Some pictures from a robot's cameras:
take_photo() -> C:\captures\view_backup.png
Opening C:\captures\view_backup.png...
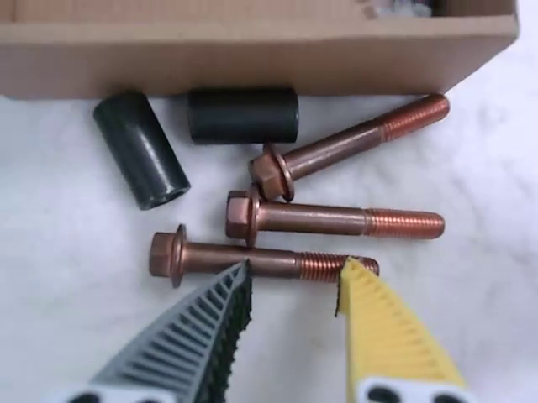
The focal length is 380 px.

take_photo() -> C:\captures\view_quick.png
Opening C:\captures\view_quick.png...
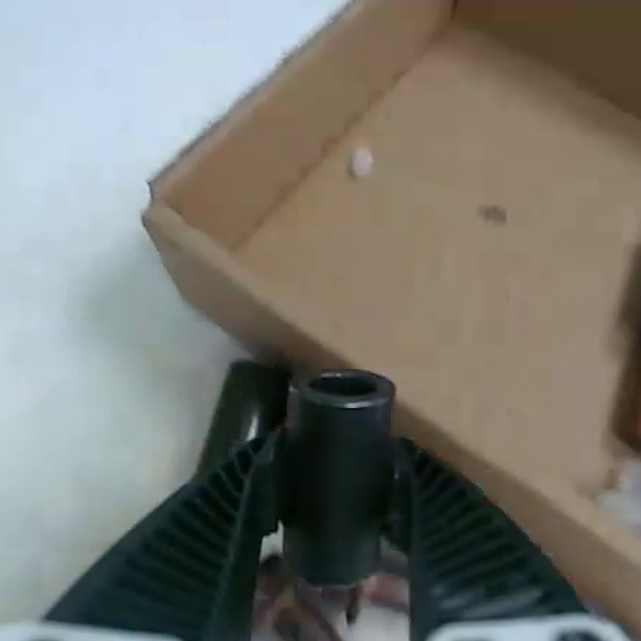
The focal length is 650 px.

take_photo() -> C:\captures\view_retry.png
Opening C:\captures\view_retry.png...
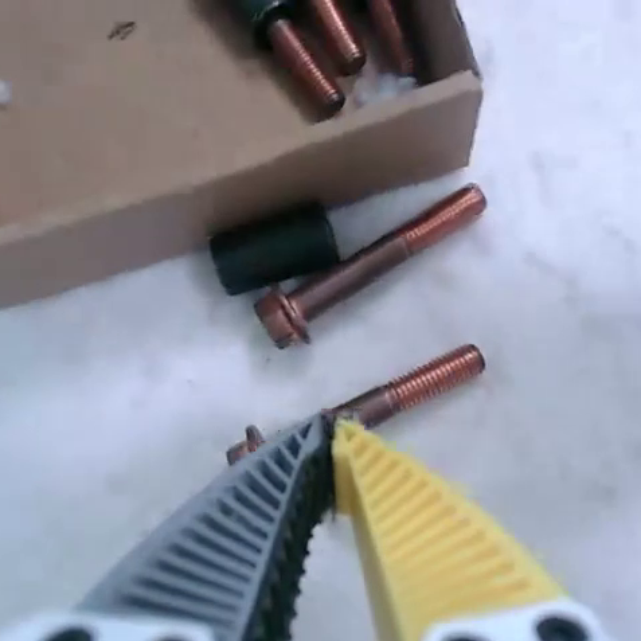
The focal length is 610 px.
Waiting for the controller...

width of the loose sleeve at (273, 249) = 22 millimetres
